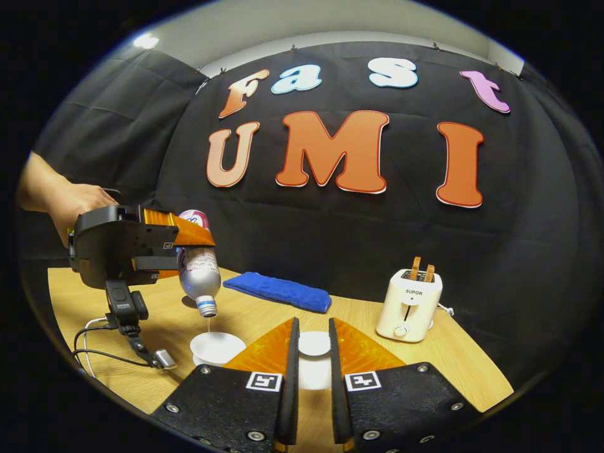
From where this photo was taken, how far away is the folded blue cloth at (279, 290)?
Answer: 605 millimeters
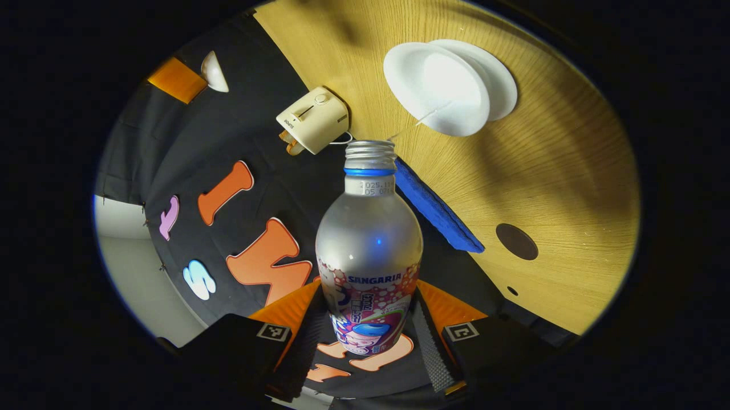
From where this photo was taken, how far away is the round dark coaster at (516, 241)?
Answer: 229 millimeters
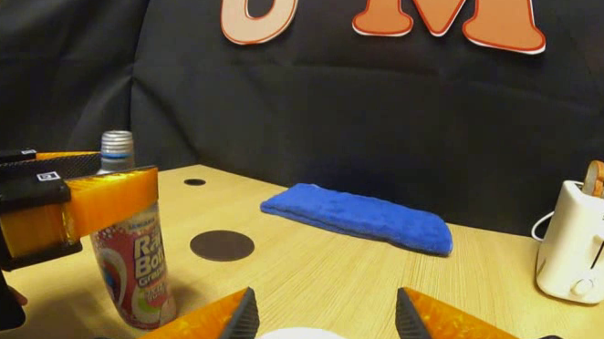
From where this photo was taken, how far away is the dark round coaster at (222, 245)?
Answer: 421 millimeters
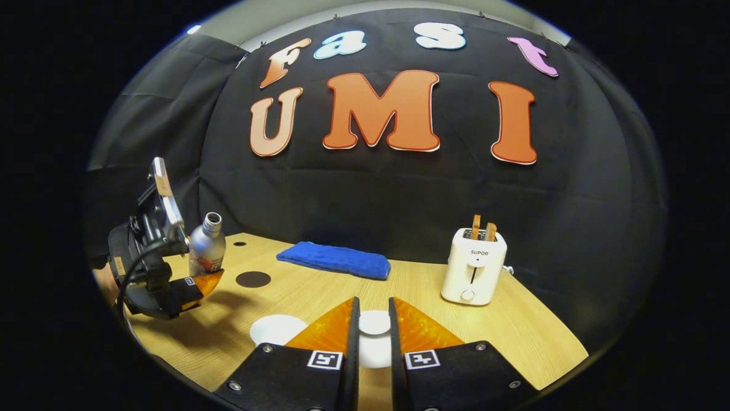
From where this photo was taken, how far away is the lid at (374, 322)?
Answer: 108 millimeters
